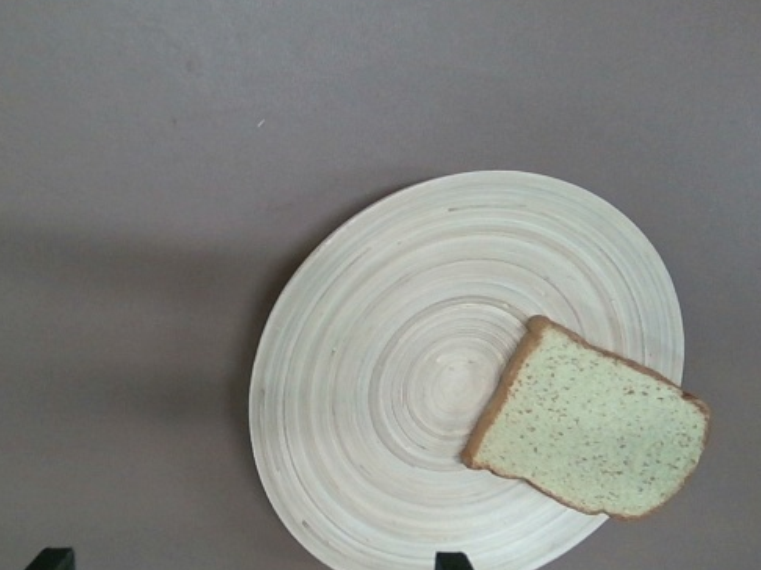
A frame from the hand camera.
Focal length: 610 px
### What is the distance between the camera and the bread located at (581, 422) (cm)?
Approximately 41.0 centimeters

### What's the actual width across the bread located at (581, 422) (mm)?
Approximately 142 millimeters

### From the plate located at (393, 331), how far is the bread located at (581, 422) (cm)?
Approximately 14.3 centimeters

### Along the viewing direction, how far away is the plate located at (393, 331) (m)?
Approximately 0.402 meters

